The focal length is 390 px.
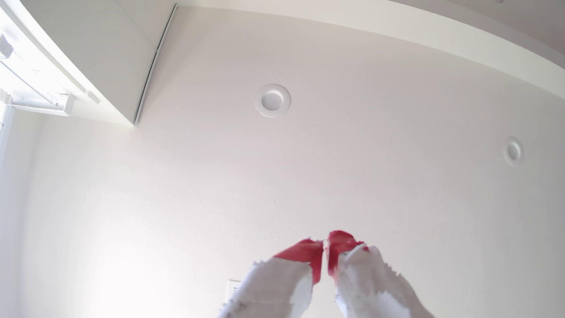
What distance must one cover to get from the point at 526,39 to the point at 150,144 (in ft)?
2.516

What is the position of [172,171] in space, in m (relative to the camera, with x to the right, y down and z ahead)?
(-0.191, 0.022, 0.645)

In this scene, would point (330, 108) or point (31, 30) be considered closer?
point (31, 30)

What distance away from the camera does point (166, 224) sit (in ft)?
2.067

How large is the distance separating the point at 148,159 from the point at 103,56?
23.5cm

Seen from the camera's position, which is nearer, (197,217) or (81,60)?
(81,60)

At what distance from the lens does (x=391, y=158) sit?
633 mm

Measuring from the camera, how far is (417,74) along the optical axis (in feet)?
2.152

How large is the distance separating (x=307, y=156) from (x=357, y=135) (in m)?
0.092

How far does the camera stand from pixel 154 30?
1.989ft

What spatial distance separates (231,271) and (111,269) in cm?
23.3

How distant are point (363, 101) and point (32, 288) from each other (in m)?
0.798

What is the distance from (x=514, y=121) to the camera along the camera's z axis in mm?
638

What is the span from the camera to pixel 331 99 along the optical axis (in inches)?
25.72

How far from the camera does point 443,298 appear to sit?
58.2 cm

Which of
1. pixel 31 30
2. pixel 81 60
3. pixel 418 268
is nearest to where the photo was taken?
pixel 31 30

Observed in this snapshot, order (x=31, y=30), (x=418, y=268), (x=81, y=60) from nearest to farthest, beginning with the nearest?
1. (x=31, y=30)
2. (x=81, y=60)
3. (x=418, y=268)

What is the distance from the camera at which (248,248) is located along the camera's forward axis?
61.7 centimetres

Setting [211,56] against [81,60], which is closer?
[81,60]

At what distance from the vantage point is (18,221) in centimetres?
64.0

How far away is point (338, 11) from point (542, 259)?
0.636m

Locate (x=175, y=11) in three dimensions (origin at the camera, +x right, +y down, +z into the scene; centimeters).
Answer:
(-21.4, -29.5, 68.5)

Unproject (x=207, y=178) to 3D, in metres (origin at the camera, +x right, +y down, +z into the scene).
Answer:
(-0.127, 0.033, 0.640)
